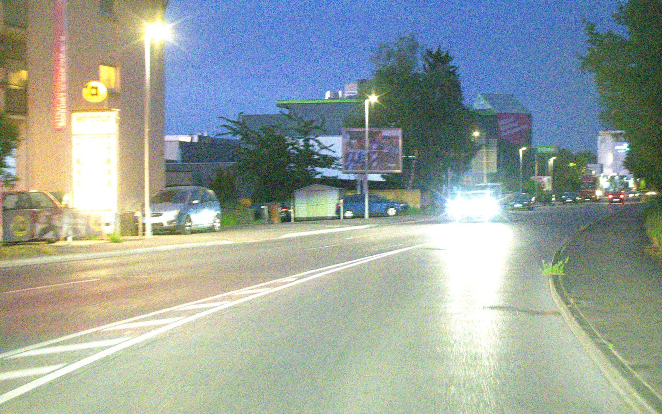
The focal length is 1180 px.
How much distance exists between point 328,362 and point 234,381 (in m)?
1.20

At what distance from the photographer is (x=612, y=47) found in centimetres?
3266

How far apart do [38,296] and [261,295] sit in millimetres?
3107

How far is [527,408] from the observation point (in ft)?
26.4

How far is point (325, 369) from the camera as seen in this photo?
31.7ft

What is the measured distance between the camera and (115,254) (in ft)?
85.3

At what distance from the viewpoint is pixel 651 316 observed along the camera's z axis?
12728 millimetres

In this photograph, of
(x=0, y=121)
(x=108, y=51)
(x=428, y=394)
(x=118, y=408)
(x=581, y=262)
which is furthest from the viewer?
(x=108, y=51)

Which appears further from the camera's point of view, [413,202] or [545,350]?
[413,202]

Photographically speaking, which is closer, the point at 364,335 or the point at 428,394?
the point at 428,394

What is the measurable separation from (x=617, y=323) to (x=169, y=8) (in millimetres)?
41120

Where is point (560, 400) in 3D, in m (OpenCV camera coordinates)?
(1.65, 1.40, 8.42)

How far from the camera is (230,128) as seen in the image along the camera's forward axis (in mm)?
76006

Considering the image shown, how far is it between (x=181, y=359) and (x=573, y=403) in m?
3.45

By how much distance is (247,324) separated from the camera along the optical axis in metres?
12.6

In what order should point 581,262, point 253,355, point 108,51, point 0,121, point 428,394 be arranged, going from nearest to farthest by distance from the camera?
point 428,394 → point 253,355 → point 581,262 → point 0,121 → point 108,51

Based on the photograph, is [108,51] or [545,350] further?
[108,51]

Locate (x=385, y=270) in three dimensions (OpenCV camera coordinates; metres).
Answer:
(0.97, 1.16, 20.35)

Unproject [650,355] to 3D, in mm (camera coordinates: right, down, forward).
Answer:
(2663, 1258, 9786)

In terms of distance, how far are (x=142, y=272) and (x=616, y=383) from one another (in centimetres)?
1283

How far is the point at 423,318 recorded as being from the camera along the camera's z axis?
13.4 metres

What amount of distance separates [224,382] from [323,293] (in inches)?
293

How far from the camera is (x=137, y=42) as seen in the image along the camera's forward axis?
1884 inches
